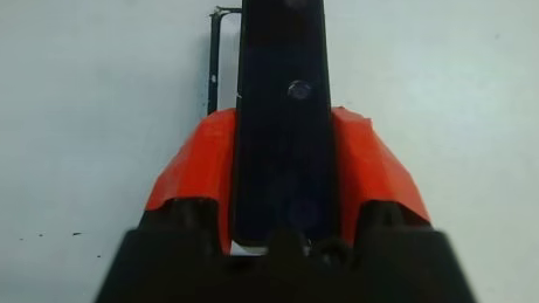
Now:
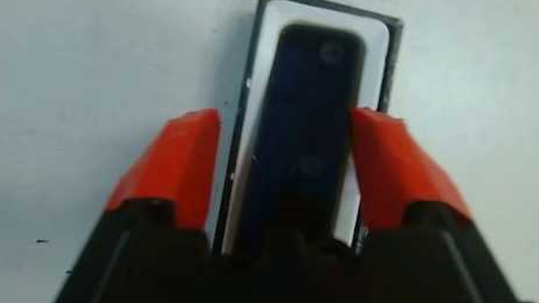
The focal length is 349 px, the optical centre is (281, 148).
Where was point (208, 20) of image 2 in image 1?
[182, 46]
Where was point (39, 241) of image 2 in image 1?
[74, 234]
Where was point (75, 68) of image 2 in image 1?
[88, 99]
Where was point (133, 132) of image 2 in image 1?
[136, 140]
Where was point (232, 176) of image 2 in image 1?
moved
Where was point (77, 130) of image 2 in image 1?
[94, 145]
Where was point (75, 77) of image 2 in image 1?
[89, 106]
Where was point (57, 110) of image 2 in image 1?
[79, 132]
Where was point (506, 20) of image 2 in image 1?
out of view
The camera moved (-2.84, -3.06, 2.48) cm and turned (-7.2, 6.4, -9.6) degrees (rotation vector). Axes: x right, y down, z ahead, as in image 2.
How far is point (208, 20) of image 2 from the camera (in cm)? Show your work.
Same point in image 1: (182, 46)
Lens distortion: small
Corrected for the turn = (182, 46) rotated by (7.2, -6.4, 9.6) degrees = (156, -29)
Shift in x = 156 - 208 = -52 px
Pixels from centre = 156 - 281 = -125 px
Depth = (focal length · move right - pixels from centre · move ahead) / shift = (349 · (-2.84) - (-125) · 2.48) / (-52) = (-991.16 - (-310)) / (-52) = -681.16 / (-52) = 13.1 cm
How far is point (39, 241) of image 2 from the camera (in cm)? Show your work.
Same point in image 1: (74, 234)
Lens distortion: small
Corrected for the turn = (74, 234) rotated by (7.2, -6.4, 9.6) degrees = (13, 153)
Shift in y = 153 - 241 = -88 px
Pixels from centre = 153 - 148 = 5 px
Depth = (focal length · move down - pixels from centre · move ahead) / shift = (349 · (-3.06) - 5 · 2.48) / (-88) = (-1067.94 - 12.4) / (-88) = -1080.34 / (-88) = 12.3 cm
